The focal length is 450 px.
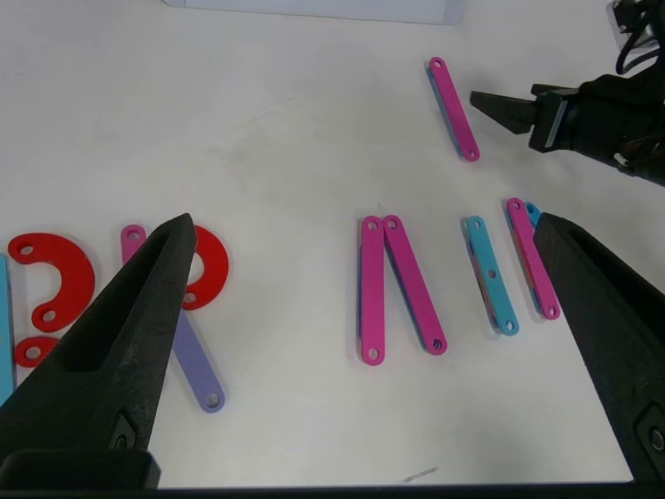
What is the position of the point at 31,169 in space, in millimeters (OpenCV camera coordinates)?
(-226, -60, 333)

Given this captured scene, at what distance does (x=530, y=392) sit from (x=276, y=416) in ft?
0.768

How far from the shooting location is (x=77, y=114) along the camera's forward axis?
35.8 cm

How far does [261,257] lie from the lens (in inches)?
14.46

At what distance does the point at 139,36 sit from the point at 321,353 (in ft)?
1.063

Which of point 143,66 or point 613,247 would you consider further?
point 613,247

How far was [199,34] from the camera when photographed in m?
0.421

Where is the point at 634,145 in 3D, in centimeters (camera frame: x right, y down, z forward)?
(24.2, -8.3, 35.4)

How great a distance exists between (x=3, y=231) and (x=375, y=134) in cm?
32.2

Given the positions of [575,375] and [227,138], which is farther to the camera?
[575,375]

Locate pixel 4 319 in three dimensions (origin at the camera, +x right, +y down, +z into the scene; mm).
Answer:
(-211, 45, 287)

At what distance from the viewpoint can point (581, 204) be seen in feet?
1.653

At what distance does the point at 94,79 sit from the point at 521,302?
0.435 metres

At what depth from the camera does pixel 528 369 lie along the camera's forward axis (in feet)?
1.350

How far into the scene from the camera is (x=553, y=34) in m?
0.600

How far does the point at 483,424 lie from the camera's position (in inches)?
14.94

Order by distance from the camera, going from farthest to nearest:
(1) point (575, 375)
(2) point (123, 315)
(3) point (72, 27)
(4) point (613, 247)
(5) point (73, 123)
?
1. (4) point (613, 247)
2. (1) point (575, 375)
3. (3) point (72, 27)
4. (5) point (73, 123)
5. (2) point (123, 315)

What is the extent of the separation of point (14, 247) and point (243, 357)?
6.90 inches

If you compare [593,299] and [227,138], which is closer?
[593,299]

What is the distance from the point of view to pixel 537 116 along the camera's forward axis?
0.405m

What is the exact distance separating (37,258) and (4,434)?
0.292 meters

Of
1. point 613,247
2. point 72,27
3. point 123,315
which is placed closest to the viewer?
point 123,315

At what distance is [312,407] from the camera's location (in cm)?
34.1
